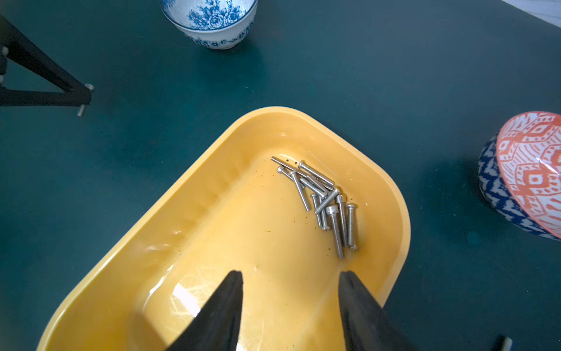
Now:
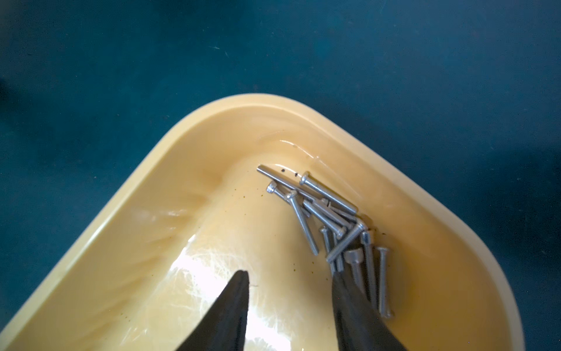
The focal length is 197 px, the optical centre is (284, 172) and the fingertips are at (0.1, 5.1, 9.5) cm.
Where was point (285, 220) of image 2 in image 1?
[288, 190]
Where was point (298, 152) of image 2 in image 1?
[297, 147]
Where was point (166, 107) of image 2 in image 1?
[213, 121]
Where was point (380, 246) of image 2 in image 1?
[349, 204]
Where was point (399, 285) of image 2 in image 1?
[361, 230]
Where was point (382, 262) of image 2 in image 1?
[350, 213]
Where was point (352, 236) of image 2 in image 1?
[331, 197]
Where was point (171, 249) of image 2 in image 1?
[213, 207]
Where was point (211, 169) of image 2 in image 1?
[245, 156]
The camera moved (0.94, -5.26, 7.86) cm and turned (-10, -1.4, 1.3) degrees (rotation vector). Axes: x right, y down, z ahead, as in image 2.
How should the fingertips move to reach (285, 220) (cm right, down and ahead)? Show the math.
In image 1: (288, 190)
Lens distortion: small
Without the rotation = (288, 190) rotated by (10, 1.4, -1.3) degrees = (293, 155)
Disparity in y = 155 - 220 = -65 px
Pixels from centre = 155 - 172 = -17 px
Depth = (focal length * move down - pixels from centre * move ahead) / disparity = (197 * (-5.26) - (-17) * 7.86) / (-65) = (-1036.22 - (-133.62)) / (-65) = -902.6 / (-65) = 13.9 cm
Right of the camera ≈ 0.1 cm
Down from the camera ≈ 3.2 cm
From the fingertips = (right, down, depth) - fingertips = (0.1, 3.2, 13.9) - (0.1, 5.1, 9.5) = (0.0, -1.9, 4.4) cm
Is that point where the fingertips would close? no
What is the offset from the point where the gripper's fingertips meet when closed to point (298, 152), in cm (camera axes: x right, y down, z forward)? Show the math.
In image 1: (297, 147)
Lens distortion: small
Without the rotation = (297, 147) rotated by (10, 1.4, -1.3) degrees = (301, 110)
Disparity in y = 110 - 152 = -42 px
Pixels from centre = 110 - 172 = -62 px
Depth = (focal length * move down - pixels from centre * move ahead) / disparity = (197 * (-5.26) - (-62) * 7.86) / (-42) = (-1036.22 - (-487.32)) / (-42) = -548.9 / (-42) = 13.1 cm
Right of the camera = (x - centre x) * depth / focal length = (298 - 284) * 13.1 / 197 = 0.9 cm
Down from the camera = (y - centre y) * depth / focal length = (152 - 172) * 13.1 / 197 = -1.3 cm
From the fingertips = (right, down, depth) - fingertips = (0.9, -1.3, 13.1) - (0.1, 5.1, 9.5) = (0.8, -6.4, 3.6) cm
Is that point where the fingertips would close? no
